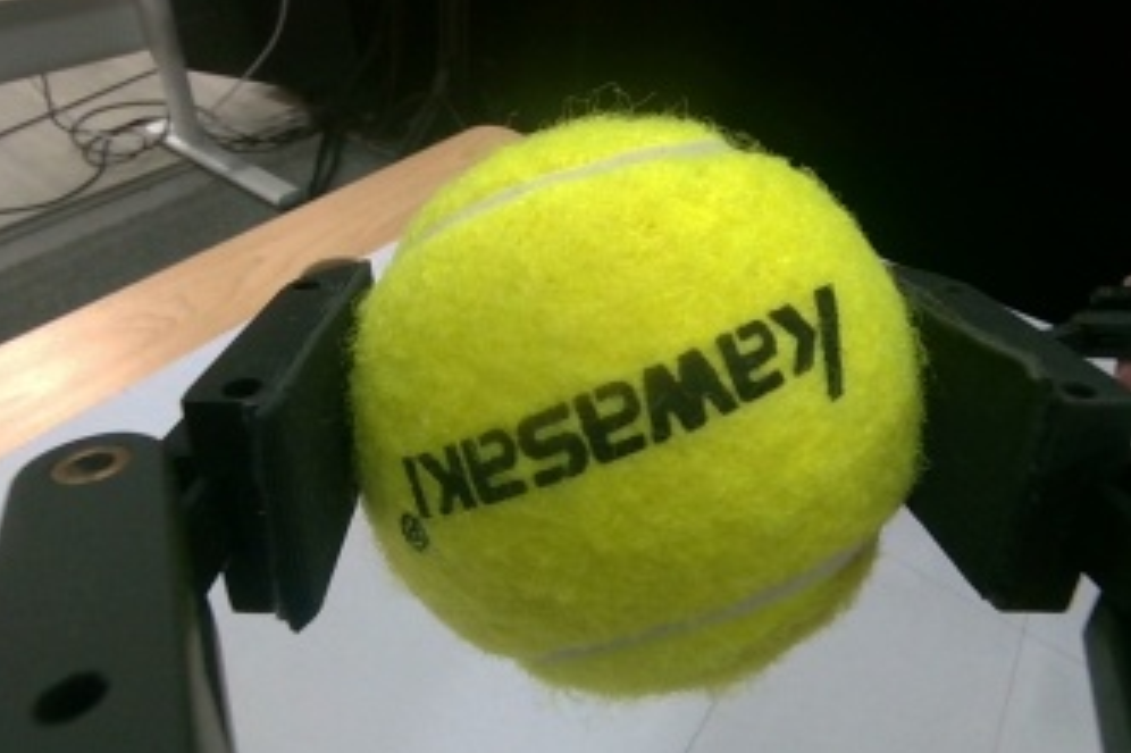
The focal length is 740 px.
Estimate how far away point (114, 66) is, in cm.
220.9
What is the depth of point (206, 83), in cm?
205.6
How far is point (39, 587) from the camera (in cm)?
5.3
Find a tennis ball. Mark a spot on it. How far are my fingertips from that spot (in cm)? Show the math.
Where the fingertips would meet: pixel (604, 346), depth ≈ 10.8 cm
Tennis ball: pixel (638, 407), depth ≈ 5.6 cm
Forward = object depth − fingertip depth = 5.6 − 10.8 = -5.2 cm
Right of the fingertips ≈ 0.0 cm
Down from the fingertips ≈ 0.7 cm
Straight-line distance = √(forward² + right² + down²) = √((-5.2)² + 0.0² + 0.7²) = 5.2 cm
